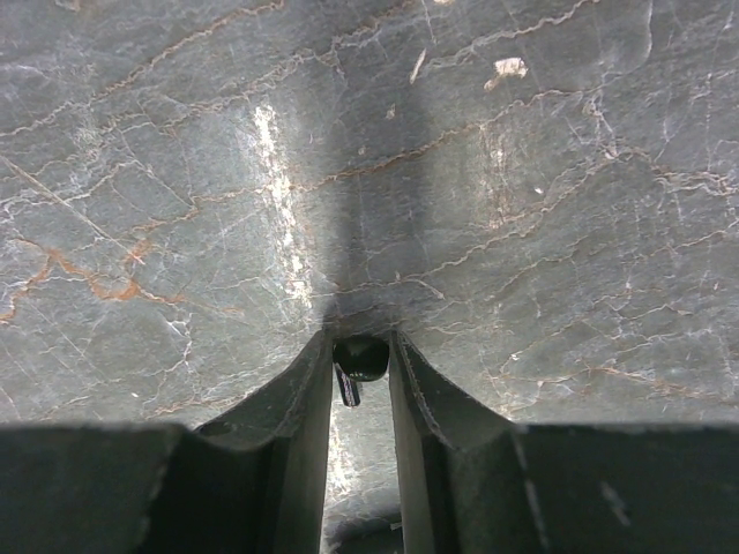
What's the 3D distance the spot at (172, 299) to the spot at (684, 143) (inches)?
6.2 inches

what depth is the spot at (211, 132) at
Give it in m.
I'd estimate 0.125 meters.

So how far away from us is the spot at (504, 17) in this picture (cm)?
Approximately 10.9 centimeters.

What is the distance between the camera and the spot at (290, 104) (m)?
It's about 0.121 meters away.

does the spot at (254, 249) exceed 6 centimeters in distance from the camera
Yes

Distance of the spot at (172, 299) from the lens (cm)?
Somewhere near 15.0 centimeters.

